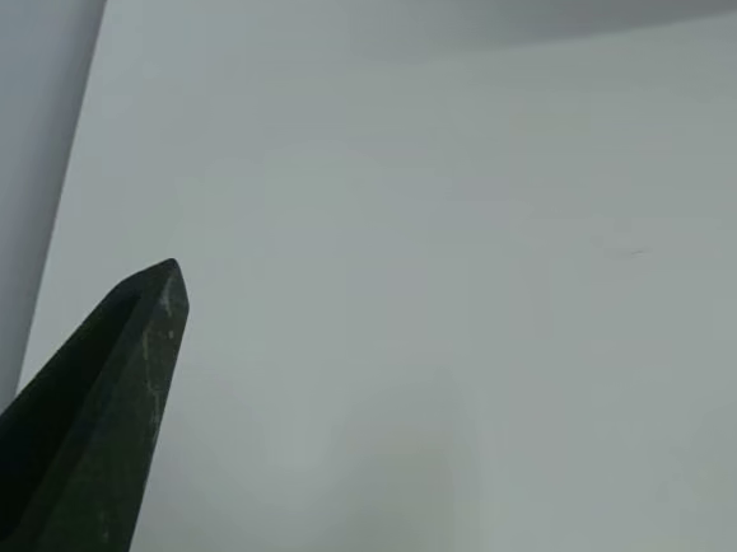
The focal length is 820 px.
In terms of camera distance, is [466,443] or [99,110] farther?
[99,110]

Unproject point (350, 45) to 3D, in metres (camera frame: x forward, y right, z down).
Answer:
(0.439, -0.008, -0.121)

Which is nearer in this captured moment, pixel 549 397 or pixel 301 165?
pixel 549 397

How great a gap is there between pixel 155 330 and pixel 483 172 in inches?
11.14

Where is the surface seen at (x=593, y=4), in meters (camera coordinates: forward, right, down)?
(0.412, 0.114, -0.137)

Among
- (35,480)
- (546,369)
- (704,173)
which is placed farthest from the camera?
(704,173)

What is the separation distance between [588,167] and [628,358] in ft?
0.311

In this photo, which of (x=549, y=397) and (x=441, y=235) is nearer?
(x=549, y=397)

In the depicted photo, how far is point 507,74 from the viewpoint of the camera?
0.402 meters

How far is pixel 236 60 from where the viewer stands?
455 mm

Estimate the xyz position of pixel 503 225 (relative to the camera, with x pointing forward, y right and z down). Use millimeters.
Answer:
(359, 60, -22)

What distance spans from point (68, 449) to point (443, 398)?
9.84 inches

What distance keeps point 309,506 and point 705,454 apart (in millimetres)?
150

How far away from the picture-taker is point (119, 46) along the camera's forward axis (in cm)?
48.5

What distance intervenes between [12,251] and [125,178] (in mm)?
65

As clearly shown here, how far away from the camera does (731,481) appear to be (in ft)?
0.918

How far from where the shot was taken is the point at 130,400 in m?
0.100

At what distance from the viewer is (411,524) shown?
0.991 ft

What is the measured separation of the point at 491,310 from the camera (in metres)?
0.339

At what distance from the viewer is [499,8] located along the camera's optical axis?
427 millimetres

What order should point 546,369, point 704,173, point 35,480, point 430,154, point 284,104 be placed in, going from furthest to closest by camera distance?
point 284,104
point 430,154
point 704,173
point 546,369
point 35,480

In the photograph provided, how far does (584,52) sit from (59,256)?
0.904 ft

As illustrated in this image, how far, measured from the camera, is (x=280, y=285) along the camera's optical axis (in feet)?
1.221
